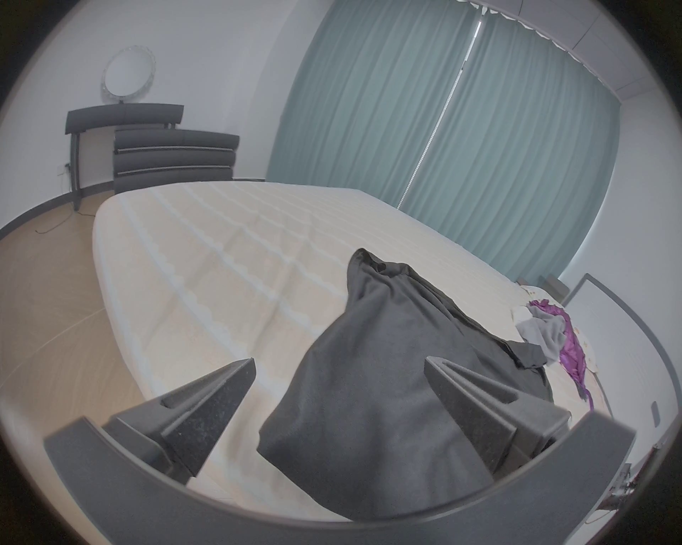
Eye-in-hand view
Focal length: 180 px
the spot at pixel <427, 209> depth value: 1.5 m
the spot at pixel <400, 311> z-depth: 0.3 m
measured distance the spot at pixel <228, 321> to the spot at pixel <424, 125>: 1.8 m
